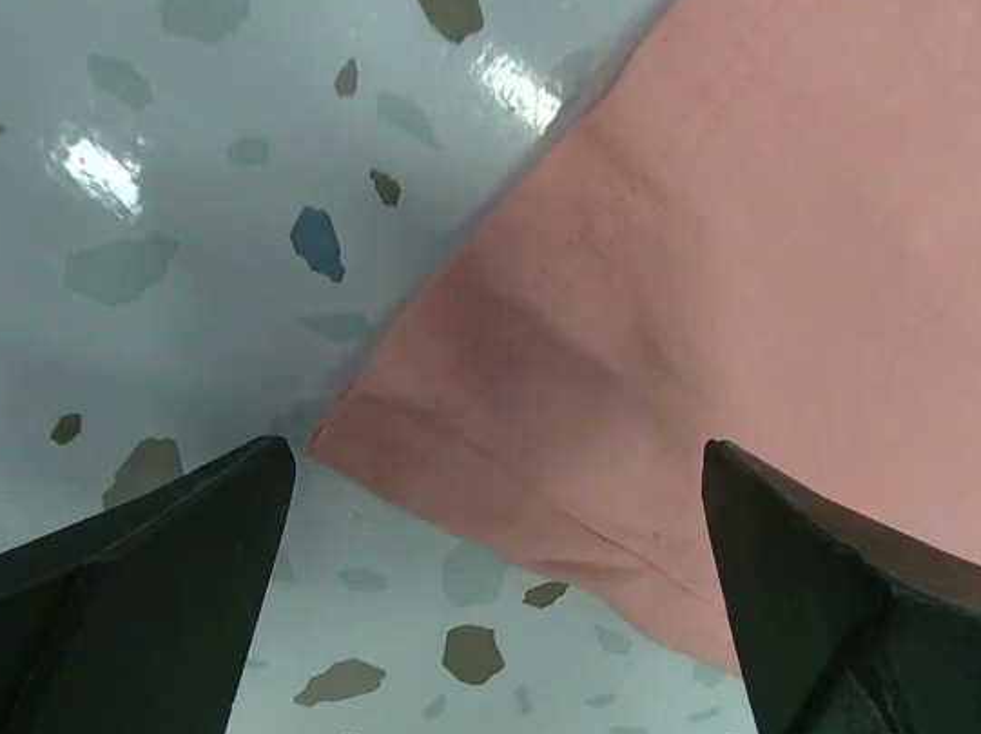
**Question:** Left of the end effector or right of it, where's the cloth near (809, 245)?
**Answer:** Right

**Question:** Would the gripper still be short of the cloth after advancing 2 cm in the direction it points? (yes/no)
**Answer:** Yes

